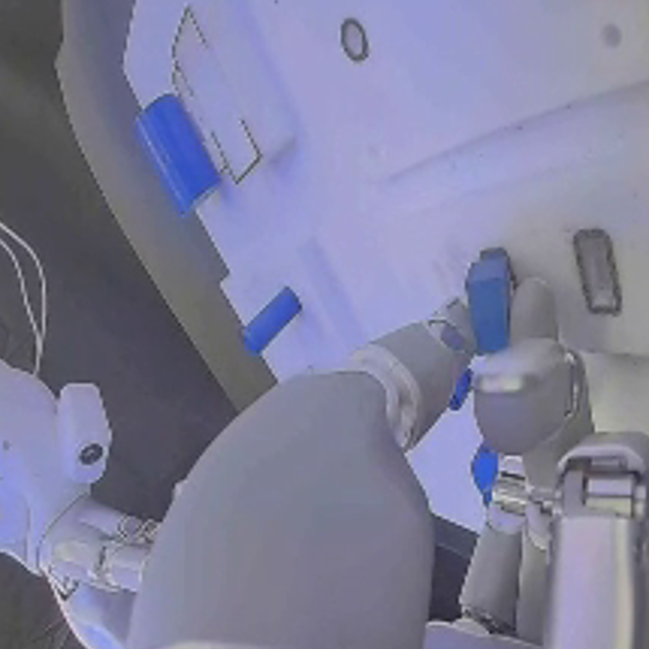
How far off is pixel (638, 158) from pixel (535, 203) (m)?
0.034 m.

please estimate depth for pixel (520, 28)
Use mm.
86 mm.

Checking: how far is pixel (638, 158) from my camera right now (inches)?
3.1 in.

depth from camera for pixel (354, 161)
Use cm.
16.8 cm.

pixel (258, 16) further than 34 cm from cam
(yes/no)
No.

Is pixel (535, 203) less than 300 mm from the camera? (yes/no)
Yes.

